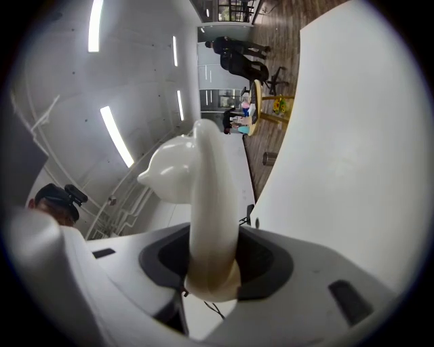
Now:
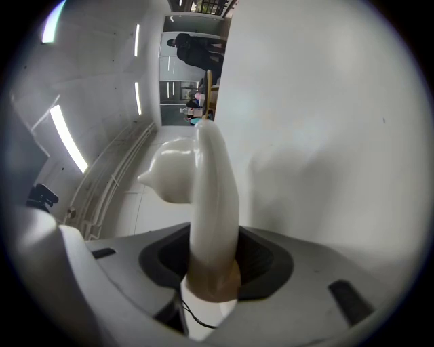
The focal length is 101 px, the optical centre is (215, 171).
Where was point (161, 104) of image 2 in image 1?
[202, 111]
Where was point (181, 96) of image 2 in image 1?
[219, 104]
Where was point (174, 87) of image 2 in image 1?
[212, 95]
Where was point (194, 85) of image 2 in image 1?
[231, 92]
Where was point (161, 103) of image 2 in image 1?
[202, 110]
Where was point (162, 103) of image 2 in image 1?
[202, 110]
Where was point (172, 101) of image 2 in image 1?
[211, 108]
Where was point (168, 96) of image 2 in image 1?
[207, 104]
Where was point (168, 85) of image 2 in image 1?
[206, 93]
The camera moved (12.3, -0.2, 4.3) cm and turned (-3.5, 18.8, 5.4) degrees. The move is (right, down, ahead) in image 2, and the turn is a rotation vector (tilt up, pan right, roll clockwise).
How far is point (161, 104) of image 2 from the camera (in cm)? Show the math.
Match in image 1: (202, 111)
Lens distortion: too large to triangulate
Depth by eye ≈ 397.0 cm
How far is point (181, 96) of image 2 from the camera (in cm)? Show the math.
Match in image 1: (219, 104)
Lens distortion: too large to triangulate
Depth by eye ≈ 394.2 cm
